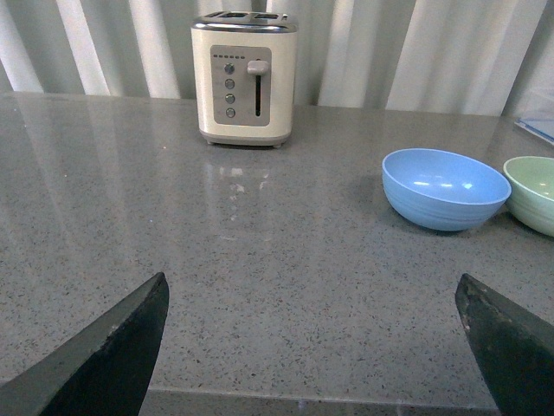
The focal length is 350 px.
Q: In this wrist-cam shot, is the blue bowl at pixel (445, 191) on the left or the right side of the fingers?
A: Right
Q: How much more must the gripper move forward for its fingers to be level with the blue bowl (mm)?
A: 307 mm
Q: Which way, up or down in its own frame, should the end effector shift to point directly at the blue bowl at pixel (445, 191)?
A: Down
